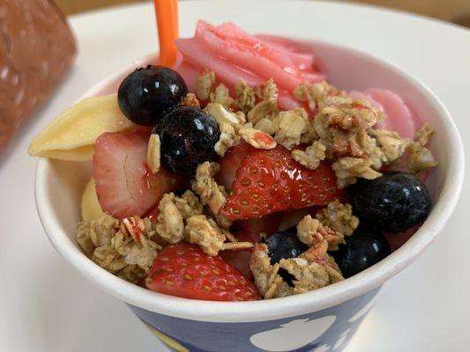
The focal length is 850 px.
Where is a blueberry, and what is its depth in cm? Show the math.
Position in the image: (391, 201)
Edges: (350, 201), (430, 202)
Apparent size = sqrt((430 - 350)**2 + (202 - 201)**2) = 80 px
Physical size ~ 2.0 cm
Distance from the camera = focal length * physical size / apparent size = 850 * 2.0 / 80 = 21.2 cm
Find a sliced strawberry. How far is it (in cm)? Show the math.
Position in the image: (276, 184)
Edges: (231, 187), (335, 180)
Apparent size = sqrt((335 - 231)**2 + (187 - 180)**2) = 104 px
Physical size ~ 2.6 cm
Distance from the camera = focal length * physical size / apparent size = 850 * 2.6 / 104 = 21.2 cm
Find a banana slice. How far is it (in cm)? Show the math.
Position in the image: (79, 129)
Edges: (31, 155), (118, 108)
Apparent size = sqrt((118 - 31)**2 + (155 - 108)**2) = 99 px
Physical size ~ 2.7 cm
Distance from the camera = focal length * physical size / apparent size = 850 * 2.7 / 99 = 23.2 cm
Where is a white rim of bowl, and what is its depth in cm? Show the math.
Position in the image: (288, 302)
Edges: (87, 277), (454, 207)
Apparent size = sqrt((454 - 87)**2 + (277 - 207)**2) = 374 px
Physical size ~ 8.5 cm
Distance from the camera = focal length * physical size / apparent size = 850 * 8.5 / 374 = 19.3 cm
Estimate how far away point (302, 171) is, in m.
0.214
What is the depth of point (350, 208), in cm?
21.4
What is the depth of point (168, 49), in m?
0.254
